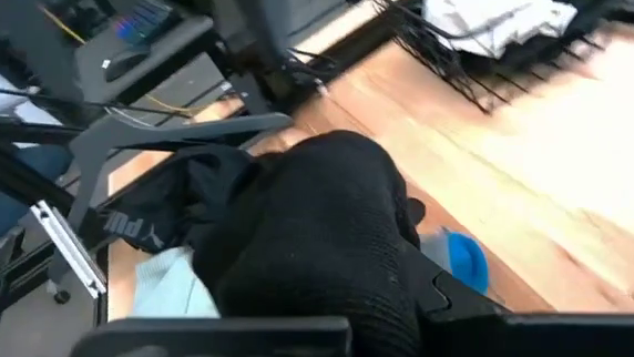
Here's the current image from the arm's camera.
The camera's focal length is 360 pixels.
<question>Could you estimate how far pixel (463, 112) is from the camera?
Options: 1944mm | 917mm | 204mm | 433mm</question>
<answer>433mm</answer>
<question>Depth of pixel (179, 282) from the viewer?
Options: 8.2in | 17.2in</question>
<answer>17.2in</answer>
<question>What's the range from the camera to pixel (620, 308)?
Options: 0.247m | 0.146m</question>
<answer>0.247m</answer>
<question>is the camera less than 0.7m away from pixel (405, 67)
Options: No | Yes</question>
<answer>Yes</answer>
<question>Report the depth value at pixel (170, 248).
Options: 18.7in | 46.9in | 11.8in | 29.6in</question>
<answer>18.7in</answer>
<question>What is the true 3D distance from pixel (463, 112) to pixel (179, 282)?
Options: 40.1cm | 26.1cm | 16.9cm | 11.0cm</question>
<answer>40.1cm</answer>
